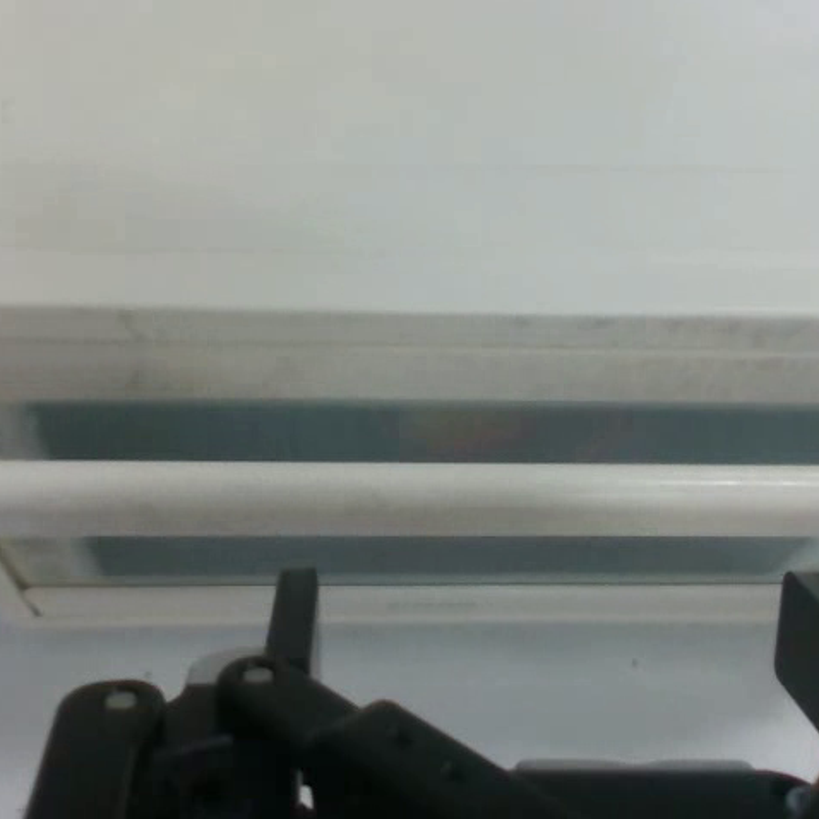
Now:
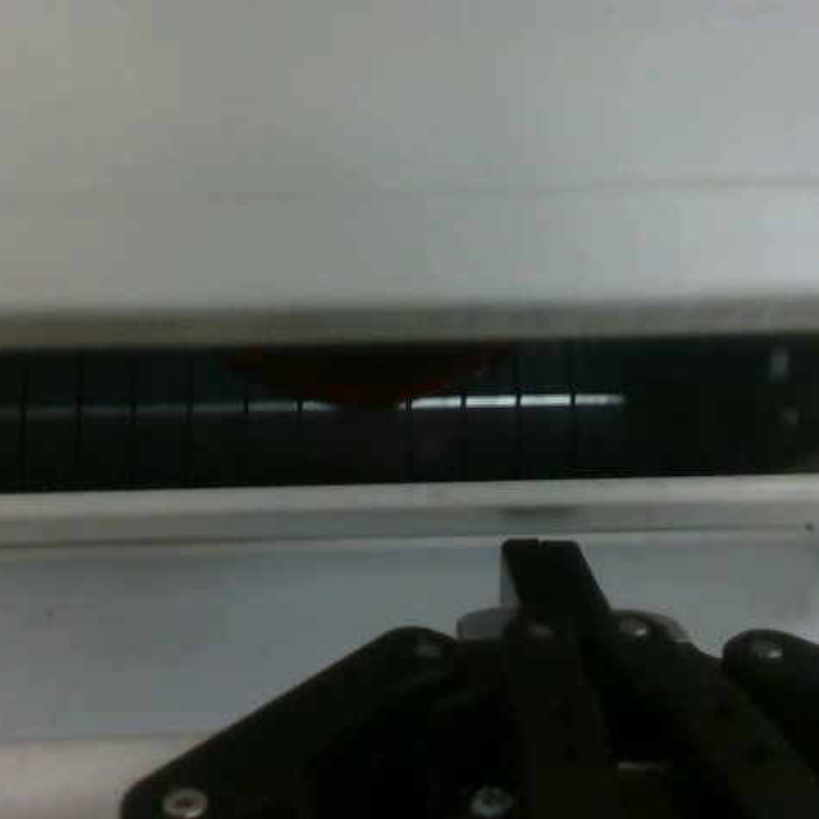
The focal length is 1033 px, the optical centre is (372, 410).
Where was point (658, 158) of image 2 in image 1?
[801, 247]
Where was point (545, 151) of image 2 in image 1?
[737, 241]
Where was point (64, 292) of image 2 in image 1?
[470, 304]
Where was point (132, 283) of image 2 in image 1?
[509, 300]
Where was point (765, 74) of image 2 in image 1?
out of view
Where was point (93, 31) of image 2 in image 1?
[470, 170]
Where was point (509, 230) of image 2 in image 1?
[722, 280]
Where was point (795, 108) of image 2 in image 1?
out of view
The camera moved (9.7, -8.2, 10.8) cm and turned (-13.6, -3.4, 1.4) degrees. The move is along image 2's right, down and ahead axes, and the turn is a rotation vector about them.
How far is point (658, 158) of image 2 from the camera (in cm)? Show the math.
Match in image 1: (801, 247)
Lens distortion: small
Without the rotation = (801, 247) rotated by (13.6, 3.4, -1.4) degrees = (902, -41)
Disparity in x = 902 - 658 = 244 px
Pixels from centre = 902 - 372 = 530 px
Depth = (focal length · move right - pixels from centre · move ahead) / disparity = (1033 · 9.7 - 530 · 10.8) / 244 = (10020.1 - 5724) / 244 = 4296.1 / 244 = 17.6 cm
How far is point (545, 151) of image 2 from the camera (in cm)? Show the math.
Match in image 1: (737, 241)
Lens distortion: small
Without the rotation = (737, 241) rotated by (13.6, 3.4, -1.4) degrees = (830, -45)
Disparity in x = 830 - 545 = 285 px
Pixels from centre = 830 - 372 = 458 px
Depth = (focal length · move right - pixels from centre · move ahead) / disparity = (1033 · 9.7 - 458 · 10.8) / 285 = (10020.1 - 4946.4) / 285 = 5073.7 / 285 = 17.8 cm
